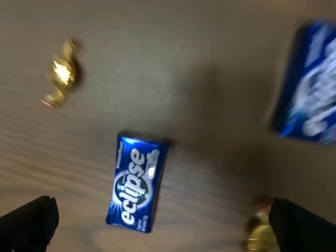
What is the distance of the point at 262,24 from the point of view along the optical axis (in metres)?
0.209

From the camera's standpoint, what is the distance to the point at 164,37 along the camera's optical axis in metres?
0.225

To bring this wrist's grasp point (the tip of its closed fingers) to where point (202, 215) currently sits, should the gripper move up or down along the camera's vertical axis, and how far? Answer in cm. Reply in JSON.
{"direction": "down", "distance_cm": 6.2}

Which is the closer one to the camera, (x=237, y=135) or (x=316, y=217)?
(x=316, y=217)

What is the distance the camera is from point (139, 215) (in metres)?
0.226

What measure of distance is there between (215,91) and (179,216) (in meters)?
0.132

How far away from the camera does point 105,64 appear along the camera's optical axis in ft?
0.777

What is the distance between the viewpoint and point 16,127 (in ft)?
0.851

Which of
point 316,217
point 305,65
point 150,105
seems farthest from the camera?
point 150,105

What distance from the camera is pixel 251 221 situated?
22.6cm

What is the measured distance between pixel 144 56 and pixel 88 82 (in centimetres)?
6.6

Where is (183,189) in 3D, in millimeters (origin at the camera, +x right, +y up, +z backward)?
(15, -65, -232)

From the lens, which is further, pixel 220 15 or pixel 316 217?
pixel 220 15

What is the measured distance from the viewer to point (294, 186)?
0.215m

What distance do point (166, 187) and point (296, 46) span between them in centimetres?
18.1

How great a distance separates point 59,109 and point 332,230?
0.252 metres

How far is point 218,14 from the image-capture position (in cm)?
21.5

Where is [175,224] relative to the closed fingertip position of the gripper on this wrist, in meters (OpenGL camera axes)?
(0.007, -0.074, -0.140)

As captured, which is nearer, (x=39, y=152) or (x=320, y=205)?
(x=320, y=205)

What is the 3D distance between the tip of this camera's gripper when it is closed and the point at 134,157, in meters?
0.122

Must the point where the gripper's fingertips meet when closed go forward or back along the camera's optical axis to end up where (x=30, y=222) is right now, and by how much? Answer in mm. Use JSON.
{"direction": "back", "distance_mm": 19}

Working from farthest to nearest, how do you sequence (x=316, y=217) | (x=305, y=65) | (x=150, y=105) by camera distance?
(x=150, y=105) → (x=305, y=65) → (x=316, y=217)

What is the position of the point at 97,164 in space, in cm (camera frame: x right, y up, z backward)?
(-7.6, -4.2, -24.6)

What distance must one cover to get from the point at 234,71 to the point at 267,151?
0.082 metres

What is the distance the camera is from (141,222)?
22.8 centimetres

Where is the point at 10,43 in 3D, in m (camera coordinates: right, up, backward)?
(-0.175, 0.092, -0.253)

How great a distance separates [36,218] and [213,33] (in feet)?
0.665
